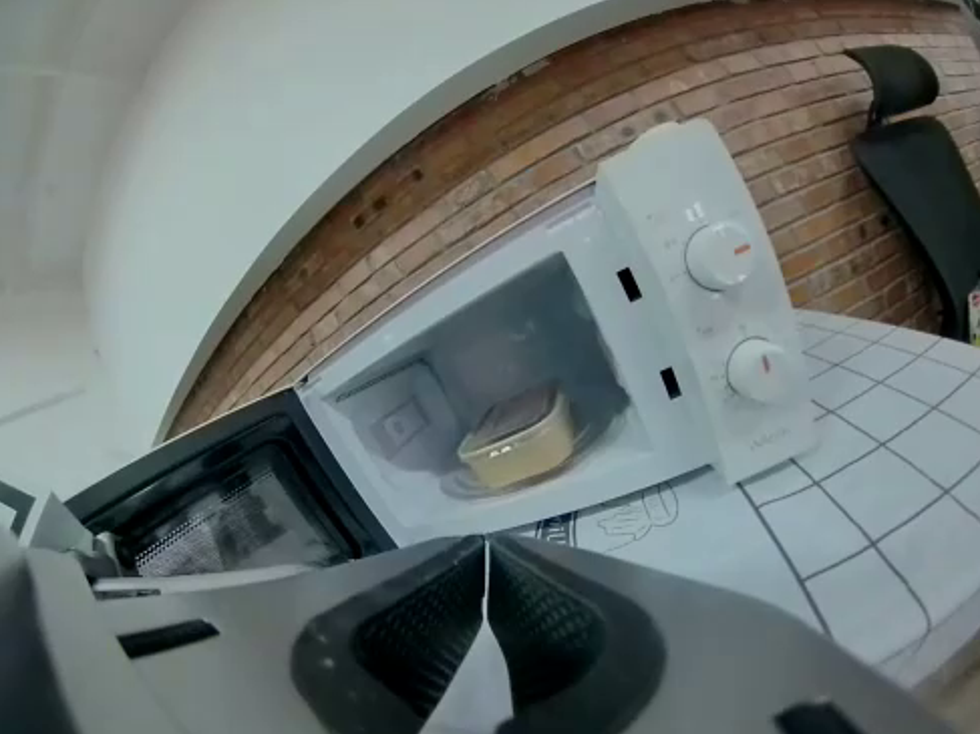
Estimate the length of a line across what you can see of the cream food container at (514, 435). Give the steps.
Physical span ≈ 11.1 cm
Opposite edges: (464, 464), (570, 419)
Apparent span = sqrt((570 - 464)^2 + (464 - 419)^2) = 115 px
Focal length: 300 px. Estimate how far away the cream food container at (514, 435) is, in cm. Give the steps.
Distance = focal length * physical span / apparent span = 300 * 11.1 / 115 = 29.0 cm
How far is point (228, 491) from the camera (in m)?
0.223
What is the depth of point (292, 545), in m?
0.254
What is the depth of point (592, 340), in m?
0.464
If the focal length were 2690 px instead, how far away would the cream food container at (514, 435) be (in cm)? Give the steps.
Distance = focal length * physical span / apparent span = 2690 * 11.1 / 115 = 259.6 cm
